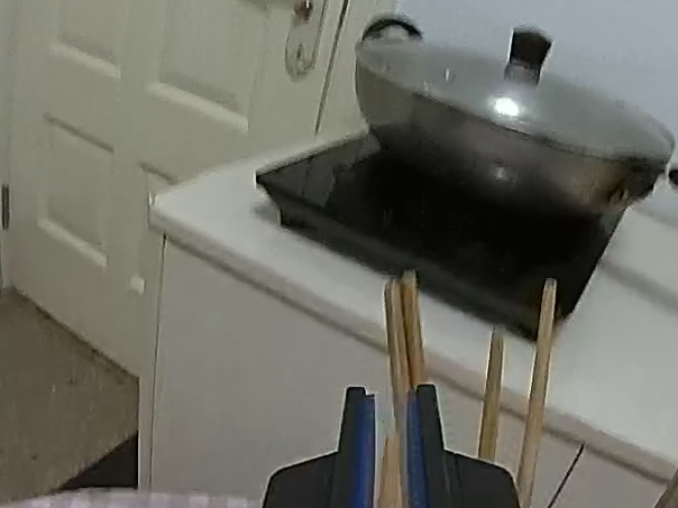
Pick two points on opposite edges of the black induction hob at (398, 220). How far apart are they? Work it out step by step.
Real size ~ 28.4 cm
Edges: (256, 176), (588, 279)
Apparent size = sqrt((588 - 256)**2 + (279 - 176)**2) = 348 px
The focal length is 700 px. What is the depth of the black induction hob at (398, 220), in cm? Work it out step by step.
Depth = focal length * real size / apparent size = 700 * 28.4 / 348 = 57.1 cm
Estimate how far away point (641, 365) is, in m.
0.52
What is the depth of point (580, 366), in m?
0.50
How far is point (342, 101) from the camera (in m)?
1.01
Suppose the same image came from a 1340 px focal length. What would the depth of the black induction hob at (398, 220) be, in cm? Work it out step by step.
Depth = focal length * real size / apparent size = 1340 * 28.4 / 348 = 109.4 cm
